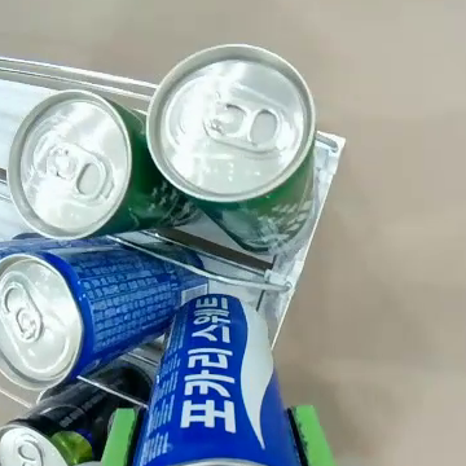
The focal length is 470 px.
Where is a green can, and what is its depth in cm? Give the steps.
Pixel: (232, 118)
Edge pixels: (149, 149), (313, 149)
Apparent size = 313 - 149 = 164 px
True size: about 5.0 cm
Distance = focal length * true size / apparent size = 470 * 5.0 / 164 = 14.3 cm
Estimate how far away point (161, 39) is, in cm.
27.6
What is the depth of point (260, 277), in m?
0.281
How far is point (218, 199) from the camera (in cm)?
13.4
